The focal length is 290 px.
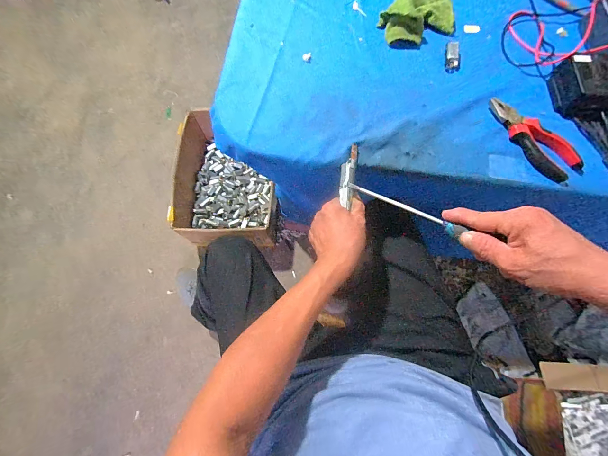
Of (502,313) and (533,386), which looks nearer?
(533,386)

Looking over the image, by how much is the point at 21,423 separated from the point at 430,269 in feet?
4.181

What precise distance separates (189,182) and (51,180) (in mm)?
566

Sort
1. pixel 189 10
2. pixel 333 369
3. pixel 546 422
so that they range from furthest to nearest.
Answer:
pixel 189 10, pixel 546 422, pixel 333 369

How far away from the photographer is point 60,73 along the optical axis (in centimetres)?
128.7

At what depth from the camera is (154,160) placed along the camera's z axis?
44.99 inches

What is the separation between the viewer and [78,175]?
1.113 meters

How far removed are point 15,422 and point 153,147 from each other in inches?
39.34

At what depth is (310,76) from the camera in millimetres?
473

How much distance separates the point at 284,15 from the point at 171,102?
0.879 metres

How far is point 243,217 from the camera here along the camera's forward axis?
3.299 ft

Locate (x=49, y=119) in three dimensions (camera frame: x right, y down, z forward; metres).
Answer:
(-1.030, -0.441, 1.185)

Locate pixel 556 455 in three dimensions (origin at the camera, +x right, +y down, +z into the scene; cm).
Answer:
(58.2, 52.5, 64.6)

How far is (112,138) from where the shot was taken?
3.802 ft

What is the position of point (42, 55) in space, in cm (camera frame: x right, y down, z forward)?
(-116.1, -76.8, 130.5)

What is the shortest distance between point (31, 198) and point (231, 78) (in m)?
1.085

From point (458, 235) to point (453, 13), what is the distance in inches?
17.38

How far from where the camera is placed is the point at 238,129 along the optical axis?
1.449ft

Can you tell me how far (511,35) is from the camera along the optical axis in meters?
0.498

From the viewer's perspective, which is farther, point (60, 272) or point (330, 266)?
point (60, 272)

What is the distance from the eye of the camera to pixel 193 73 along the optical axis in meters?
1.263

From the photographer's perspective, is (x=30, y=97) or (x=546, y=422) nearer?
(x=546, y=422)

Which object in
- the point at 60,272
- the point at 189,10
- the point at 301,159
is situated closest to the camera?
the point at 301,159
